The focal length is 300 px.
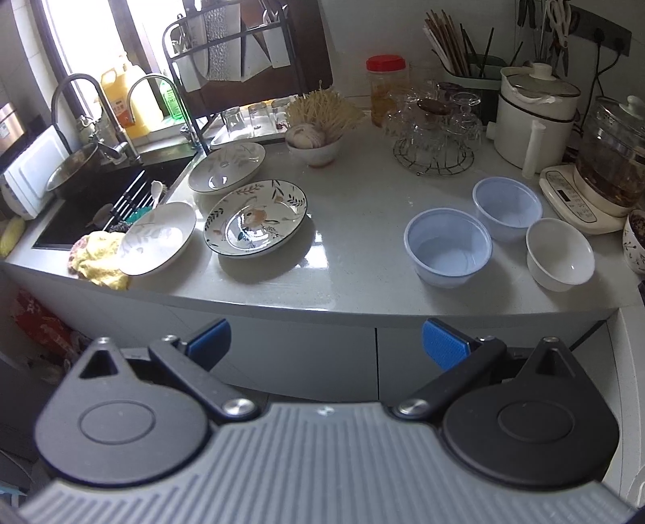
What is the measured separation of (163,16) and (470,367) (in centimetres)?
114.3

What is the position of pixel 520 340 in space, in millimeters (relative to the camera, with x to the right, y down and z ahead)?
(277, 132, 340)

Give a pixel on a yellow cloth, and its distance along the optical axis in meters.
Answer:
[99, 262], 0.512 meters

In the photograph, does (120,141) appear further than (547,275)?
Yes

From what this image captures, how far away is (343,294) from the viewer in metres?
0.385

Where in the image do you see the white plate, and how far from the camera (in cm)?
(159, 238), 52.8 cm

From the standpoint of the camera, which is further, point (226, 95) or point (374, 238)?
point (226, 95)

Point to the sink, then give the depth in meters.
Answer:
[105,202], 0.998 meters

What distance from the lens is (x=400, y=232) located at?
0.439 m

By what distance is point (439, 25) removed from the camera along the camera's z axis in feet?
1.521

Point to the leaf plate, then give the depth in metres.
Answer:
(228,167), 0.657 metres

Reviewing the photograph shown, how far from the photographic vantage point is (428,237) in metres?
0.403

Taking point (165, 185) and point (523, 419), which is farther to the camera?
point (165, 185)

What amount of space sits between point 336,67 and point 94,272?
740 mm

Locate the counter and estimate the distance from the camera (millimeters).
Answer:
[355,226], 463 millimeters

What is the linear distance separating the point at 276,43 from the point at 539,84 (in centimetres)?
52.0

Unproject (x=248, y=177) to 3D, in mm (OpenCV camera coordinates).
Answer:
(-149, -137, 563)

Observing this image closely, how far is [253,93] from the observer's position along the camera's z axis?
65.9 centimetres

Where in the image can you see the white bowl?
(559, 254)

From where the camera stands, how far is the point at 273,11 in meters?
0.474

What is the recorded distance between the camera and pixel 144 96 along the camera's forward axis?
81.9 cm

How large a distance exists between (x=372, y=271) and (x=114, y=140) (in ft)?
3.142

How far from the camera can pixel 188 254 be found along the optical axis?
0.487 meters
